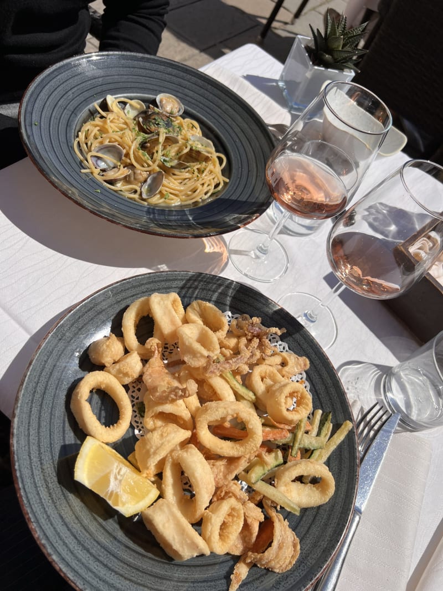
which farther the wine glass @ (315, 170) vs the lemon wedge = wine glass
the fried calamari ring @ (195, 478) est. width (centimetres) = 4
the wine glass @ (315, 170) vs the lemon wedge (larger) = wine glass
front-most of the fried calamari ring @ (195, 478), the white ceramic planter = fried calamari ring
